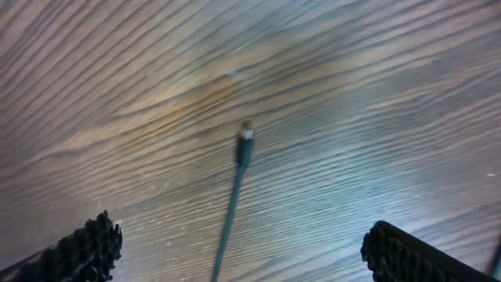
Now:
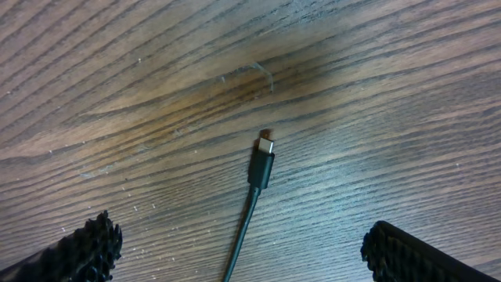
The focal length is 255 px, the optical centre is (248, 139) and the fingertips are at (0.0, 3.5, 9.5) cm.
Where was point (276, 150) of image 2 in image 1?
[256, 137]
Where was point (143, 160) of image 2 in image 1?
[156, 148]
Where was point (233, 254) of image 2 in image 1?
[227, 224]
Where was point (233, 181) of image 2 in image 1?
[224, 162]
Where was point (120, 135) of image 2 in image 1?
[138, 129]
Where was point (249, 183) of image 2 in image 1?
[237, 163]
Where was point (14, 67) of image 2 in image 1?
[62, 84]
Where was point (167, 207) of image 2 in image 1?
[176, 185]
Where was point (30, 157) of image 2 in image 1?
[74, 150]
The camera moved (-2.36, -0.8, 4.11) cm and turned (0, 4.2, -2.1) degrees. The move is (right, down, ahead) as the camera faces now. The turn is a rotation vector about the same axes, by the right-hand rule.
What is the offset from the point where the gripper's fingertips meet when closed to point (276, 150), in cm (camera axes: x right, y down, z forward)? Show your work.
In image 1: (256, 137)
Lens distortion: small
Corrected for the turn = (256, 137) rotated by (0, -4.2, 2.1) degrees = (237, 137)
Parallax in x = 237 - 276 = -39 px
Pixels from centre = 237 - 248 = -11 px
Depth = (focal length * move right - pixels from centre * move ahead) / parallax = (255 * (-2.36) - (-11) * 4.11) / (-39) = (-601.8 - (-45.21)) / (-39) = -556.59 / (-39) = 14.3 cm
Right of the camera = (x - centre x) * depth / focal length = (276 - 248) * 14.3 / 255 = 1.6 cm
Down from the camera = (y - centre y) * depth / focal length = (150 - 139) * 14.3 / 255 = 0.6 cm
From the fingertips = (right, down, depth) - fingertips = (1.6, 0.6, 14.3) - (0.0, 3.5, 9.5) = (1.6, -2.9, 4.8) cm
Would the fingertips close on that exact spot? no
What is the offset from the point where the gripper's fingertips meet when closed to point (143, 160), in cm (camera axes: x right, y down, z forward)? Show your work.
In image 1: (156, 148)
Lens distortion: small
Corrected for the turn = (156, 148) rotated by (0, -4.2, 2.1) degrees = (134, 144)
Parallax in y = 144 - 160 = -16 px
Pixels from centre = 144 - 139 = 5 px
Depth = (focal length * move down - pixels from centre * move ahead) / parallax = (255 * (-0.8) - 5 * 4.11) / (-16) = (-204 - 20.55) / (-16) = -224.55 / (-16) = 14.0 cm
Right of the camera = (x - centre x) * depth / focal length = (143 - 248) * 14.0 / 255 = -5.8 cm
Down from the camera = (y - centre y) * depth / focal length = (160 - 139) * 14.0 / 255 = 1.2 cm
From the fingertips = (right, down, depth) - fingertips = (-5.8, 1.2, 14.0) - (0.0, 3.5, 9.5) = (-5.8, -2.3, 4.5) cm
Would the fingertips close on that exact spot? no
